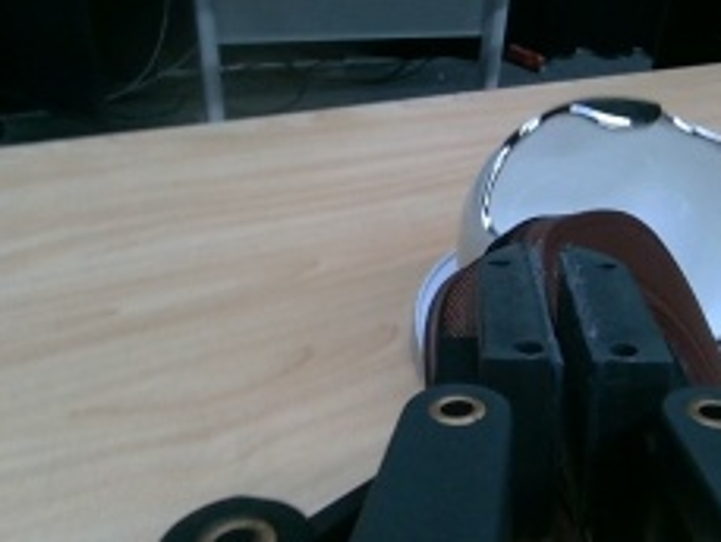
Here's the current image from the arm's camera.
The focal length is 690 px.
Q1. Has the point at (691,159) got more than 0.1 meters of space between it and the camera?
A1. Yep.

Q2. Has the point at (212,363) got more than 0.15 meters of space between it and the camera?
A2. Yep.

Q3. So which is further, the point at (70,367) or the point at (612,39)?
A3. The point at (612,39).

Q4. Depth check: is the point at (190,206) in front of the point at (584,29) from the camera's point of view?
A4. Yep.

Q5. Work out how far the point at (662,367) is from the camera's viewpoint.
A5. 0.073 meters.

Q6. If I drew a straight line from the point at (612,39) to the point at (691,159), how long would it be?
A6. 2.402 meters.

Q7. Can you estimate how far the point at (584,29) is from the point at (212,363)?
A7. 2.390 meters.

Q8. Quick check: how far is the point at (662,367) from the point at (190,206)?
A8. 0.370 meters.

